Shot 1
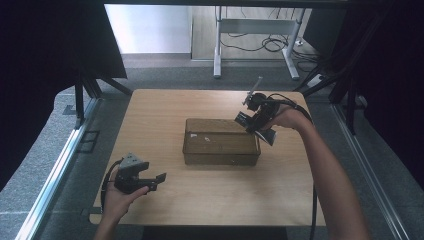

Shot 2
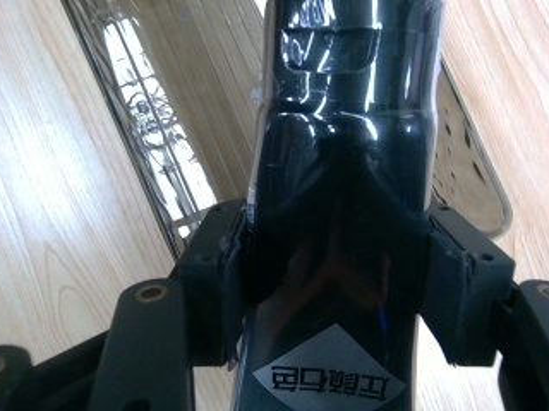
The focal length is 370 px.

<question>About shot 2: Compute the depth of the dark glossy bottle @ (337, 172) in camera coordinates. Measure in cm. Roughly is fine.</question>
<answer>7 cm.</answer>
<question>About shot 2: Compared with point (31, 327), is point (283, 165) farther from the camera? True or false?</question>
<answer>False.</answer>
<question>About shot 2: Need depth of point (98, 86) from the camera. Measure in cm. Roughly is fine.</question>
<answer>26 cm.</answer>
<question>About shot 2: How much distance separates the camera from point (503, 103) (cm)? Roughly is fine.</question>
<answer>24 cm.</answer>
